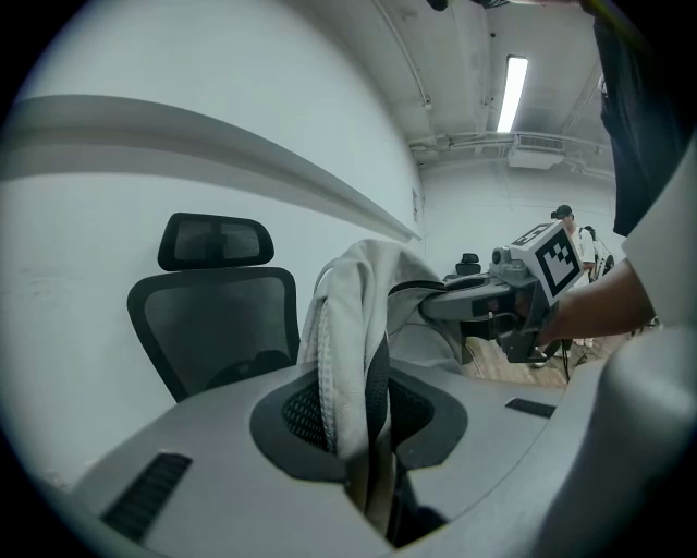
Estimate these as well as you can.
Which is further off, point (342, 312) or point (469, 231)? point (469, 231)
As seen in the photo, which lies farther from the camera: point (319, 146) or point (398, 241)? point (398, 241)
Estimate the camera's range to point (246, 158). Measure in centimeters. 49.9
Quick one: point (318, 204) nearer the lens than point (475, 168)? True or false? True.
